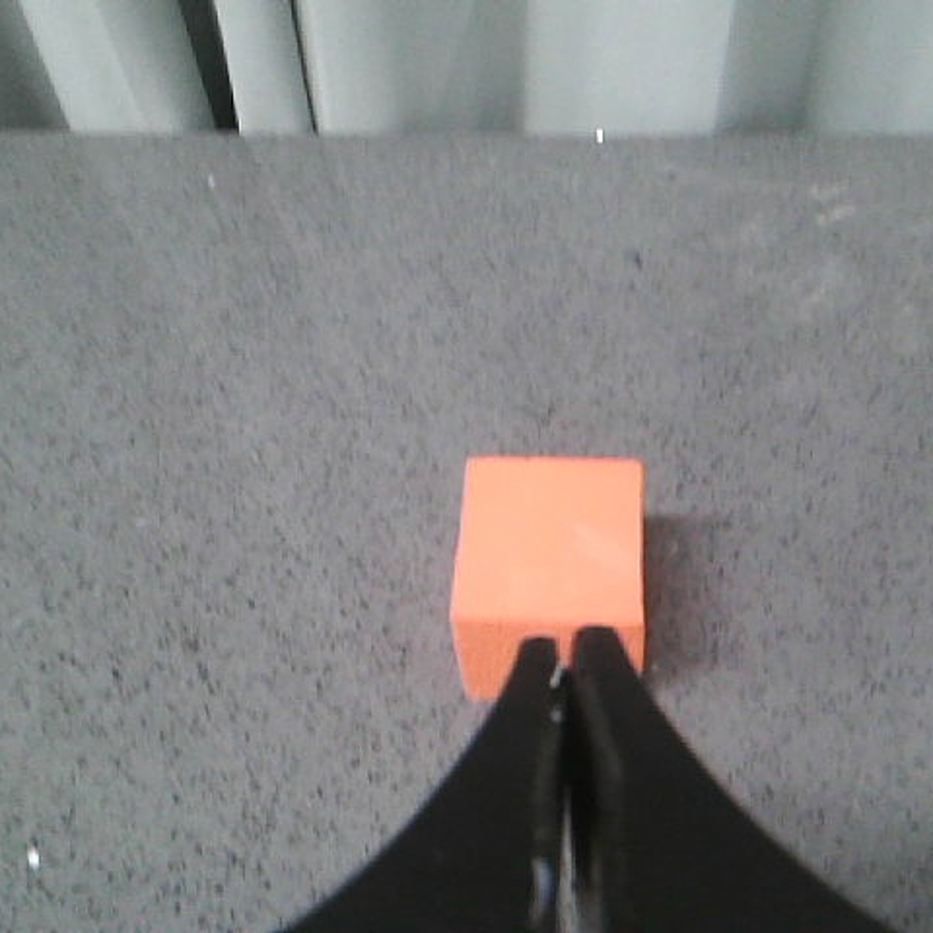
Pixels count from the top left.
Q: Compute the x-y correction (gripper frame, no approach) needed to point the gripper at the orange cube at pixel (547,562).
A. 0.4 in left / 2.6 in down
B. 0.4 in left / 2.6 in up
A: A
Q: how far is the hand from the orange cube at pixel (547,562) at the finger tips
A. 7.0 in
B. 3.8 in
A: A
